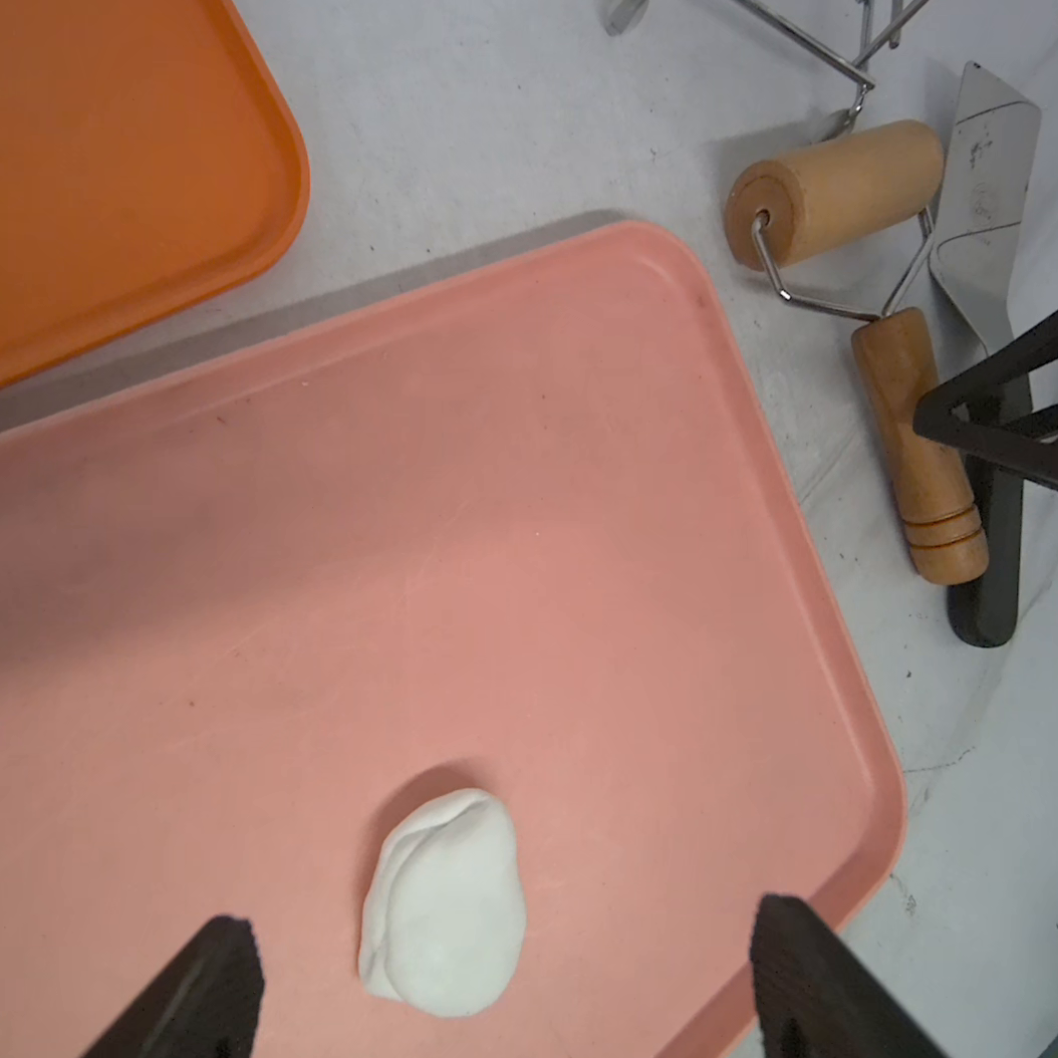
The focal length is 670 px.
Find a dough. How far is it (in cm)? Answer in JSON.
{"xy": [445, 914], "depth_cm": 20.4}
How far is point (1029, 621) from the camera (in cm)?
35.7
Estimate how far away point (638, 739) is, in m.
0.25
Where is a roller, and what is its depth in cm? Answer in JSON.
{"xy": [846, 187], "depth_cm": 26.5}
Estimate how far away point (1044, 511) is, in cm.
37.0
